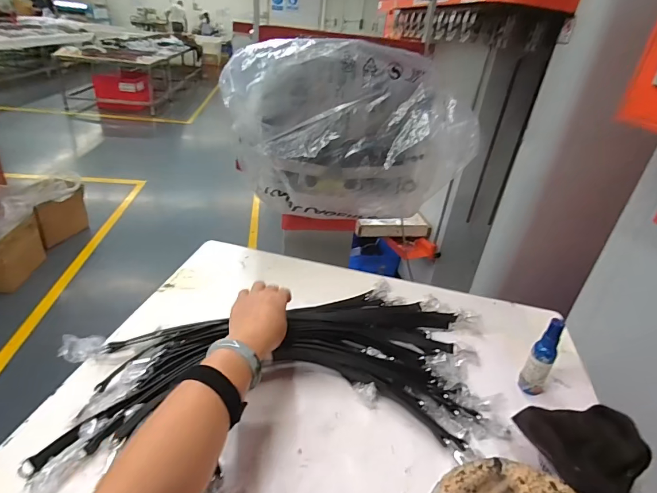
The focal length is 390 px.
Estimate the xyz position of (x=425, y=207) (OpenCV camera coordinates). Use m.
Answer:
(0.479, -0.195, 1.928)

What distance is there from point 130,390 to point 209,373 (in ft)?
0.64

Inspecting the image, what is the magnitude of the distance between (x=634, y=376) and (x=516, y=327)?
0.39 meters

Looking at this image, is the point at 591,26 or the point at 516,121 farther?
the point at 516,121

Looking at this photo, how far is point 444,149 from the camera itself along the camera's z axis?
74.3cm

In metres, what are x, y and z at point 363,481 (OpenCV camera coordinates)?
(0.041, 0.276, 0.457)

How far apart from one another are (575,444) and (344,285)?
1.401 ft

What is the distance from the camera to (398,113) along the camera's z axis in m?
0.72

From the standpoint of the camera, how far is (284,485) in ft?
1.45

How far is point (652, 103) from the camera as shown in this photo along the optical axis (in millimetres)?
720

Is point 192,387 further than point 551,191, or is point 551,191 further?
point 551,191

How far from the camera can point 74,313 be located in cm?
208.6

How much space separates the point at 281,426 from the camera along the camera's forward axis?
502mm

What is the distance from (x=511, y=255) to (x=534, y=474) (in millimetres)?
1109

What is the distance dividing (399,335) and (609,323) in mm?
635

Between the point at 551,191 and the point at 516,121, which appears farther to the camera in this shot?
the point at 516,121

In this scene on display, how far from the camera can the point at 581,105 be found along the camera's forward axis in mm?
1146

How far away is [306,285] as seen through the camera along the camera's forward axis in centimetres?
75.6

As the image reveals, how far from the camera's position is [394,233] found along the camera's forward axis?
79.59 inches

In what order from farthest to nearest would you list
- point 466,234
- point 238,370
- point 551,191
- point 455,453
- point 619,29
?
1. point 466,234
2. point 551,191
3. point 619,29
4. point 455,453
5. point 238,370

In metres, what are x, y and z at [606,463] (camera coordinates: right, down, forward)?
(0.312, 0.244, 0.437)

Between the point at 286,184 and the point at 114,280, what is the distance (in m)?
2.15

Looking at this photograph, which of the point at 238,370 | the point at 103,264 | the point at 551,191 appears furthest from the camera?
the point at 103,264
